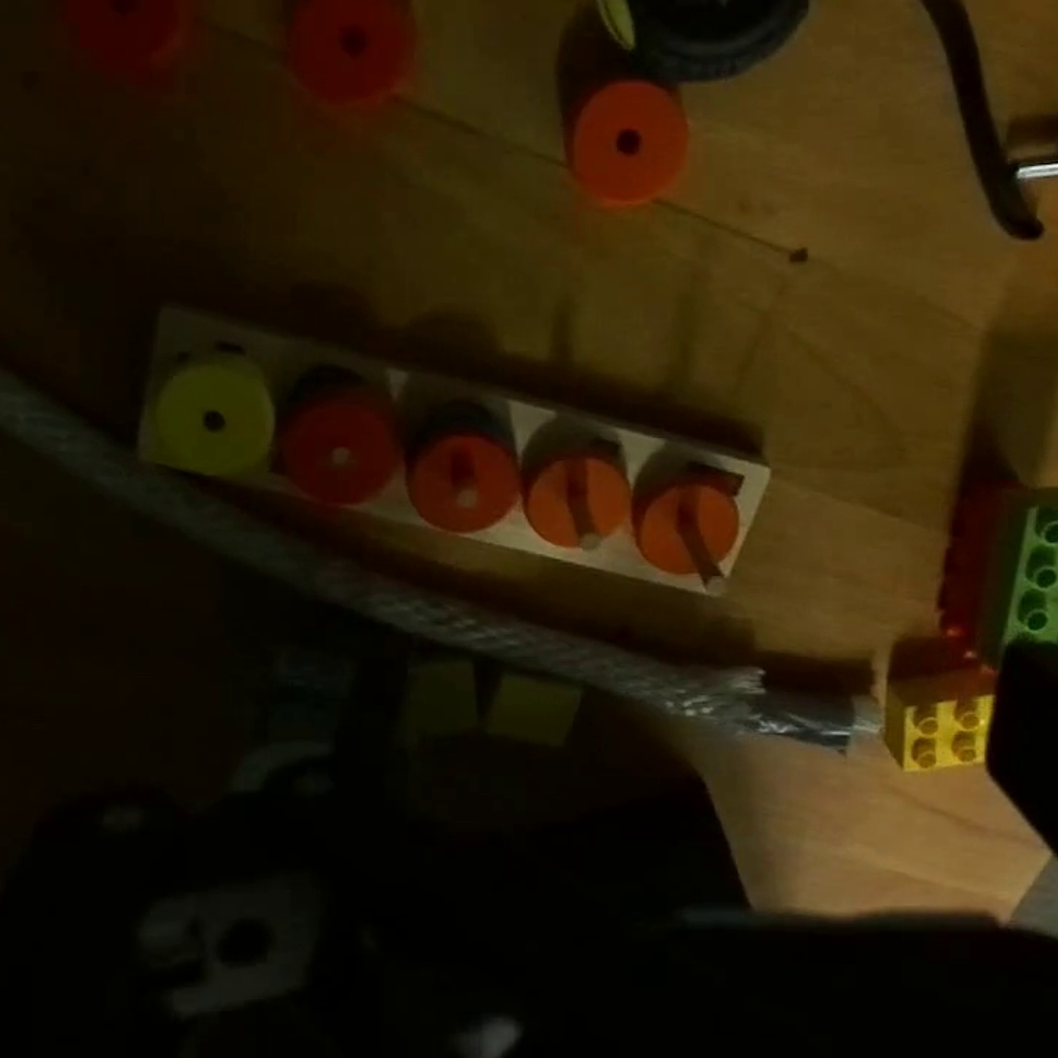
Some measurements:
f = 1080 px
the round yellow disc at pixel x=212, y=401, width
3.7 cm.
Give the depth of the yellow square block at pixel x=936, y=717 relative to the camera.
41.9 cm.
